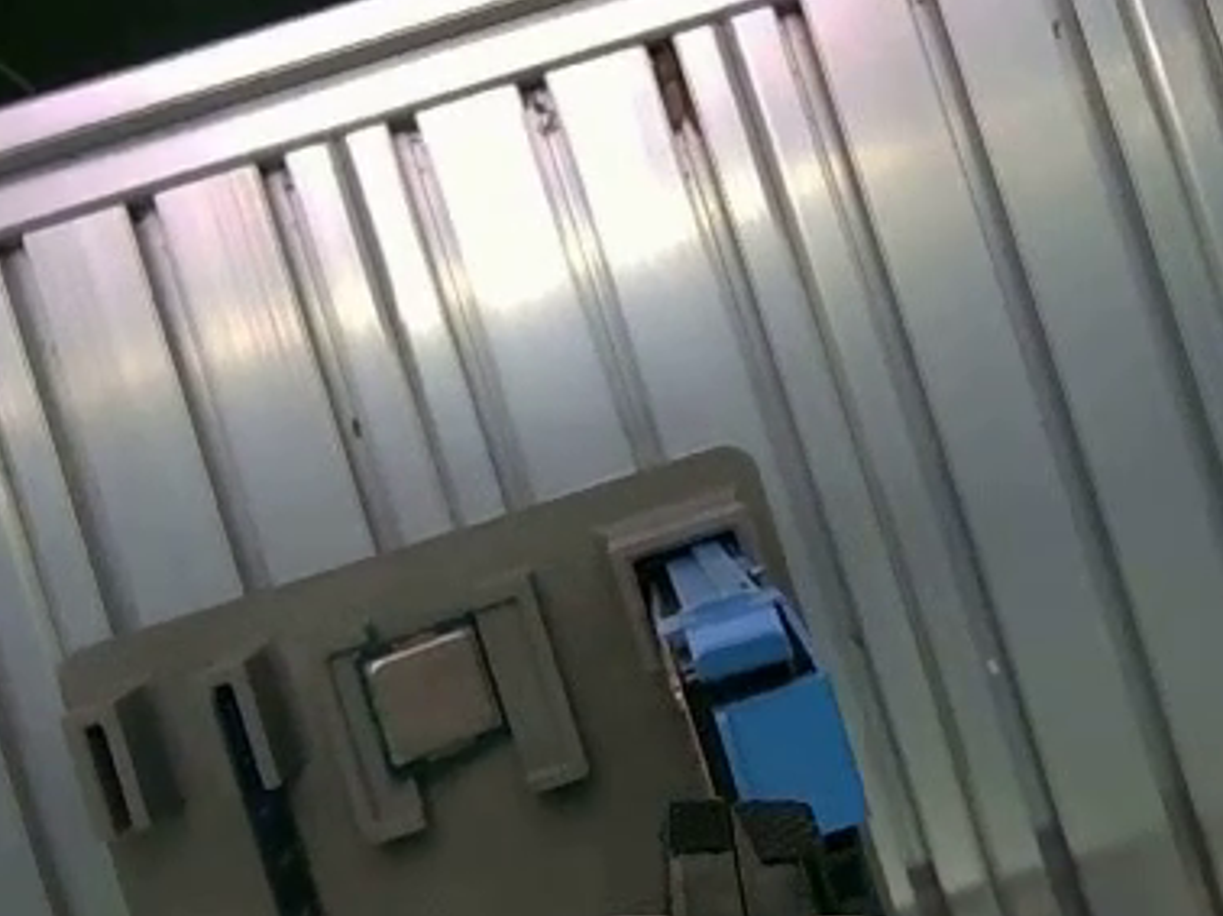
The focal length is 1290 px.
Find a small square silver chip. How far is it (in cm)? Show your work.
Location: (425, 694)
Edges: (413, 637), (451, 751)
Span in the image = sqrt((451 - 413)**2 + (751 - 637)**2) = 120 px
True span ~ 3.3 cm
Distance = focal length * true span / span in the image = 1290 * 3.3 / 120 = 35.5 cm
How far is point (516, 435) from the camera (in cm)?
37.9
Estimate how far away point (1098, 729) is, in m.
0.38
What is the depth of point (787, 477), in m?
0.38
